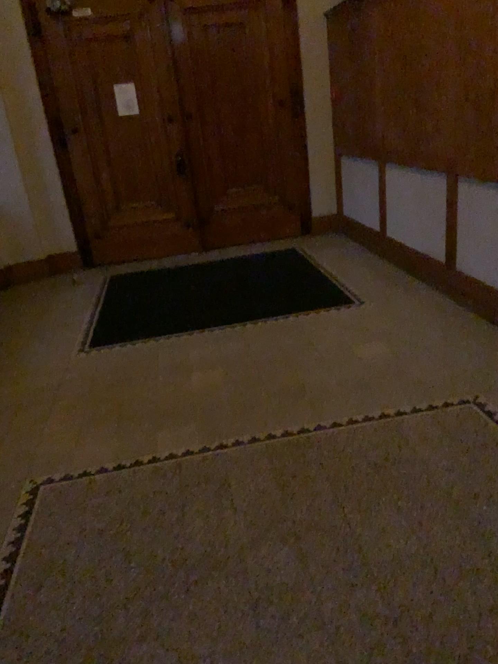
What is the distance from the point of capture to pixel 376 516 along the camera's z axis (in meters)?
2.03

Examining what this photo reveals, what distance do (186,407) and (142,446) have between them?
0.38 m

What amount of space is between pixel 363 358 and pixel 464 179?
4.67 feet

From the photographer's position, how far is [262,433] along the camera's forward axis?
8.68ft

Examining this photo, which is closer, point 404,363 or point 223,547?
point 223,547

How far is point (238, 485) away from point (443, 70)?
2934 millimetres

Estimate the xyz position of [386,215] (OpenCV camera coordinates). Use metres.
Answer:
(1.23, -0.97, 4.92)

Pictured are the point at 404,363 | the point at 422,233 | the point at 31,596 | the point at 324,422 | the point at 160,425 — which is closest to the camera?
the point at 31,596

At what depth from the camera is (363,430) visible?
2555 millimetres

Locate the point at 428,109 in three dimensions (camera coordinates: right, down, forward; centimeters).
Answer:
(126, -151, 388)

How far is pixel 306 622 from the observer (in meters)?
1.65

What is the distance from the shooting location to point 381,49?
4.51m

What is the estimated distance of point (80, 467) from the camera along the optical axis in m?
2.57

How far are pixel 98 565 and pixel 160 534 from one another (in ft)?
0.79

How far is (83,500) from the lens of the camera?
2324mm

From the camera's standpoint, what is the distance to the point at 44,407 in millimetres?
3170

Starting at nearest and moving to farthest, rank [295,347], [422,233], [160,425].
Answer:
[160,425], [295,347], [422,233]

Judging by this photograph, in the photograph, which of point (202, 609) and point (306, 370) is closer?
point (202, 609)

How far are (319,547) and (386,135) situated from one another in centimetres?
374

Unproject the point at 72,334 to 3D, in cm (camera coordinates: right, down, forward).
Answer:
(-134, 8, 423)

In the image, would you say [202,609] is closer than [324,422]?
Yes

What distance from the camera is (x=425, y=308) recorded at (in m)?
3.88

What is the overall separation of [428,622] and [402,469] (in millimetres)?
715
